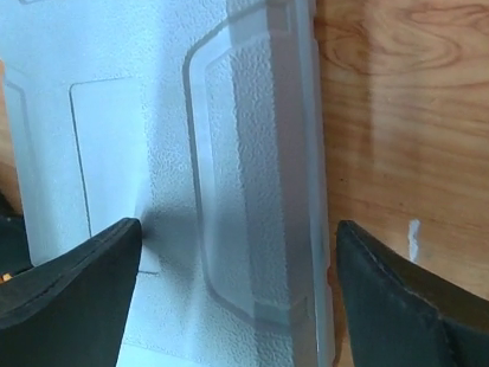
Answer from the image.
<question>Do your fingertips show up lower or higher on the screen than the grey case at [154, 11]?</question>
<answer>In the picture, the fingertips appear lower than the grey case at [154, 11].</answer>
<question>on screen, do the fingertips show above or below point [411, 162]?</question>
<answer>In the shot, the fingertips are below point [411, 162].</answer>
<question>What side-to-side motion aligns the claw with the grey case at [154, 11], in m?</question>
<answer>Around 0.023 m left.</answer>
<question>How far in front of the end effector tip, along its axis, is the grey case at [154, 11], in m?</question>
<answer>0.040 m from the fingertips.</answer>
